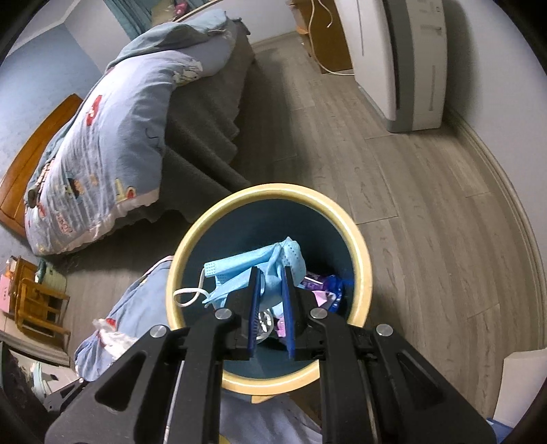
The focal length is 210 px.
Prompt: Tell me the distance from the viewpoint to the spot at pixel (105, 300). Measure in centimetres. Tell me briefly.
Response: Its depth is about 70.6 centimeters.

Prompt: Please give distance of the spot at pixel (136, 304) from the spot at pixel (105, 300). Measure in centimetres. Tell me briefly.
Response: Best guess: 69.5 centimeters.

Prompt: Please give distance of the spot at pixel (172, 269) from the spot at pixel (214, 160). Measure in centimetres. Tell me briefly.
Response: 26.2 centimeters

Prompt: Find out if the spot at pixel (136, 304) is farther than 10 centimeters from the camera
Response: yes

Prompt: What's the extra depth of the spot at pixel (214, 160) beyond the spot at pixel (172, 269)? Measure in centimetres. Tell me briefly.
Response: Around 16.2 centimeters, I think.

